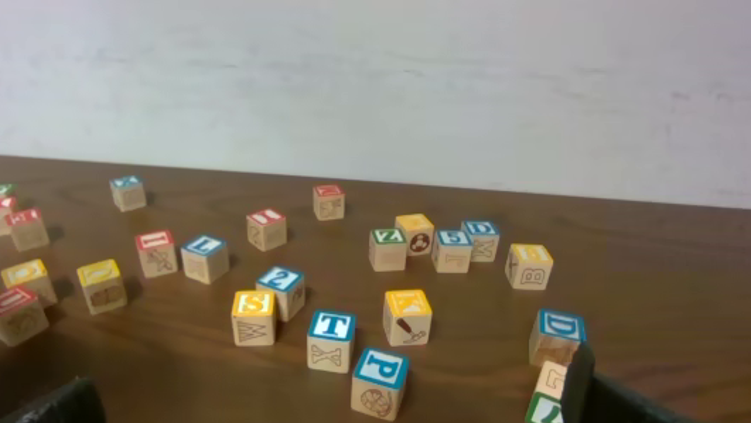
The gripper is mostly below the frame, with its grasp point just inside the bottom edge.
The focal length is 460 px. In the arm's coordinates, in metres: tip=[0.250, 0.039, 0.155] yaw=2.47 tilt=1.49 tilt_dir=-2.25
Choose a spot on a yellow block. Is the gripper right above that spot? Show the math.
Yellow block: pixel (409, 304)
Spot straight below the gripper: below the picture
Gap right in the picture ~ 0.057 m
Gap up in the picture ~ 0.218 m
Picture right, in the arm's axes = (cos(yaw), sin(yaw)) = (cos(2.47), sin(2.47)) = (-0.783, 0.622)
Picture up, in the arm's axes = (-sin(yaw), cos(yaw)) = (-0.622, -0.783)
Move = gap right * picture right + gap up * picture up = 0.057 * (-0.783, 0.622) + 0.218 * (-0.622, -0.783) = (-0.180, -0.135) m
New position = tip + move = (0.250, 0.039) + (-0.180, -0.135) = (0.070, -0.096) m
Length of the move = sqrt((-0.180)**2 + (-0.135)**2) = 0.225 m
Lined up (within 0.02 m)? 0.225 >= 0.02, so no
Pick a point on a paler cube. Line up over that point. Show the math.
Paler cube: pixel (330, 334)
Spot straight below the gripper: below the picture
Gap right in the picture ~ -0.002 m
Gap up in the picture ~ 0.181 m
Picture right, in the arm's axes = (cos(yaw), sin(yaw)) = (cos(2.47), sin(2.47)) = (-0.783, 0.622)
Picture up, in the arm's axes = (-sin(yaw), cos(yaw)) = (-0.622, -0.783)
Move = gap right * picture right + gap up * picture up = -0.002 * (-0.783, 0.622) + 0.181 * (-0.622, -0.783) = (-0.111, -0.143) m
New position = tip + move = (0.250, 0.039) + (-0.111, -0.143) = (0.139, -0.104) m
Length of the move = sqrt((-0.111)**2 + (-0.143)**2) = 0.181 m
Lined up before the move (within 0.02 m)? 0.181 >= 0.02, so no
